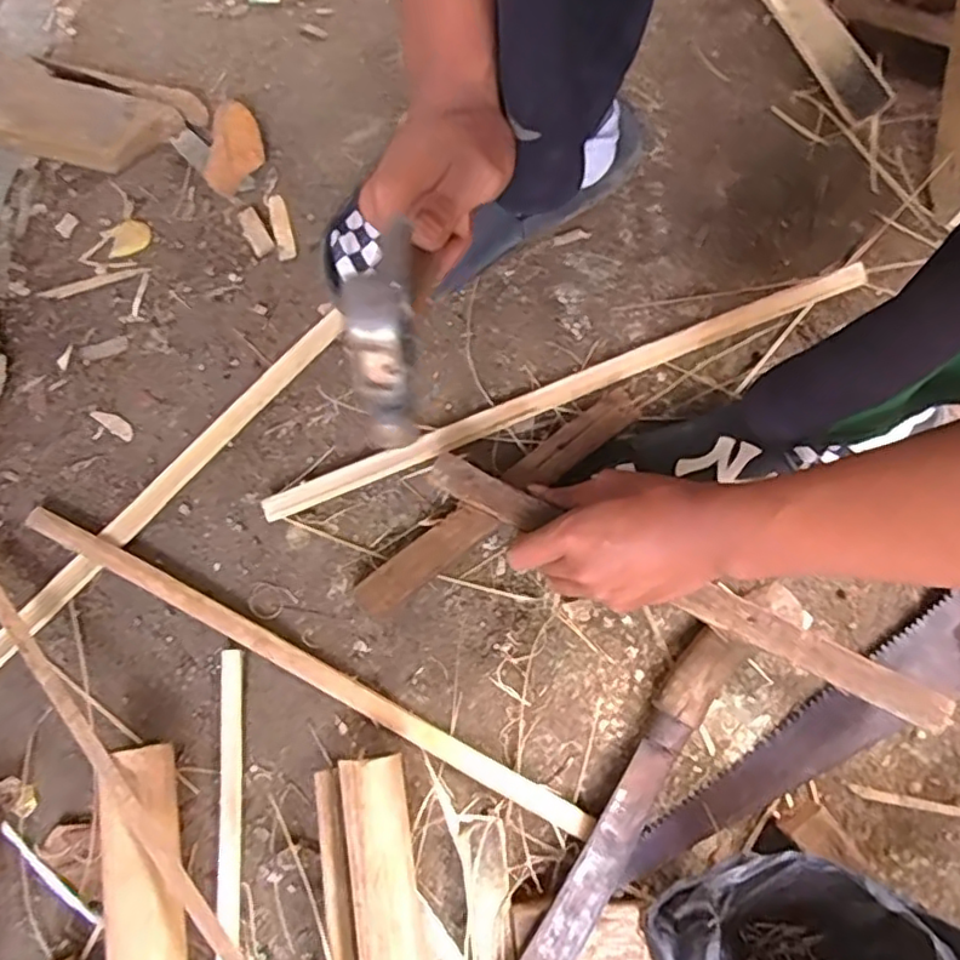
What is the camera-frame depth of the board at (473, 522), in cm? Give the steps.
Opposite edges: (359, 609), (630, 401)
Actual span across the view ~ 24.9 cm
Apparent span = sqrt((630 - 359)**2 + (609 - 401)**2) = 342 px
Focal length ~ 710 px
Depth = focal length * actual span / apparent span = 710 * 24.9 / 342 = 51.7 cm
